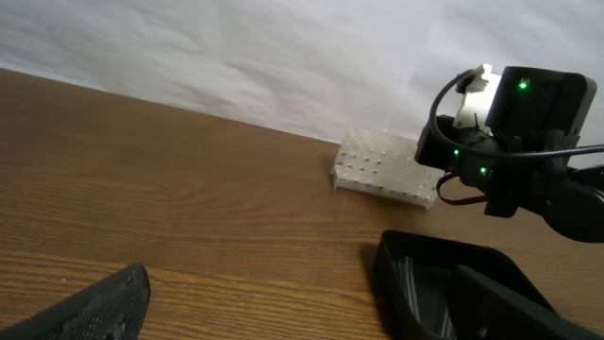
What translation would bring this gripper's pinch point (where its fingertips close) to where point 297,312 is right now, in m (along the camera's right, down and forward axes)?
(0.002, 0.100, 0.196)

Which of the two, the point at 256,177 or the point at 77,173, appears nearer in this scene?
the point at 77,173

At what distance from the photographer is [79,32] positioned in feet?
1.719

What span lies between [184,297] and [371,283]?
0.662 ft

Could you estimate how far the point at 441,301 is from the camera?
35.4 centimetres

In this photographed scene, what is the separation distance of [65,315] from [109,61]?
2.001 ft

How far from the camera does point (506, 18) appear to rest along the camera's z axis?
1.840ft

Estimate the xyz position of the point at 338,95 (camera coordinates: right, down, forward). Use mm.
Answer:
(87, -151, 616)

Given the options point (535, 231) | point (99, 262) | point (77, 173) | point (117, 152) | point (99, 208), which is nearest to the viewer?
point (99, 262)

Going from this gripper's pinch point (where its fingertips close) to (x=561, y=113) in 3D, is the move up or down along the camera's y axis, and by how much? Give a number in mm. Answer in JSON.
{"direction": "up", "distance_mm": 86}

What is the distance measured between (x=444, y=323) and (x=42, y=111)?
62.2 centimetres

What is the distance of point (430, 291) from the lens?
36.3 cm

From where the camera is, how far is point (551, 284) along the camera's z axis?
447 millimetres

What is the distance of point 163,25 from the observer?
0.527 m

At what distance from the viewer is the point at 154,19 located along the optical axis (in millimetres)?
522

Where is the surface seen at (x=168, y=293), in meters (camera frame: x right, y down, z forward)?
(-0.114, 0.110, 0.274)

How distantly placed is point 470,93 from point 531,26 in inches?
14.15

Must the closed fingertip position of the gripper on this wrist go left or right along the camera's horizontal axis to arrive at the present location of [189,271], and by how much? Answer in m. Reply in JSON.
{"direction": "left", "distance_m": 0.104}

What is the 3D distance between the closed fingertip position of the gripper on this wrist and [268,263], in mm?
248

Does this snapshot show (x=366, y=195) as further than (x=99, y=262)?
Yes

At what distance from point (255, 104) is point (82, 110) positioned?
0.297 metres

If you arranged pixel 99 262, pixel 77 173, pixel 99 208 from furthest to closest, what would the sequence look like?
pixel 77 173, pixel 99 208, pixel 99 262

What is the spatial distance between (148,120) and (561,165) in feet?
1.855

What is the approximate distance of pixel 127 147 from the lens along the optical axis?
447 mm

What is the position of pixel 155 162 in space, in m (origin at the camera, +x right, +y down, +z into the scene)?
(-0.200, -0.011, 0.436)

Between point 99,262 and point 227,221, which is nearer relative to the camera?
point 99,262

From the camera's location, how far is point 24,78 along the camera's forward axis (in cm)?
53.8
